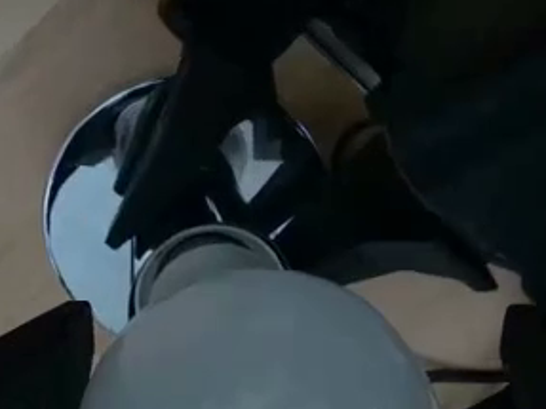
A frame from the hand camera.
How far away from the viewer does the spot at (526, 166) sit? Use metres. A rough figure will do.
0.08 m.
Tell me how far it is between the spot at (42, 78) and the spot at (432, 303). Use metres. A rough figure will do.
0.17 m.
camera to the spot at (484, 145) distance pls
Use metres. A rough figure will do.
0.08 m.
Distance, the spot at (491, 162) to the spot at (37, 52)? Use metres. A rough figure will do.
0.17 m.
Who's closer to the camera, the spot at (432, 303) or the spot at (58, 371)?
The spot at (58, 371).
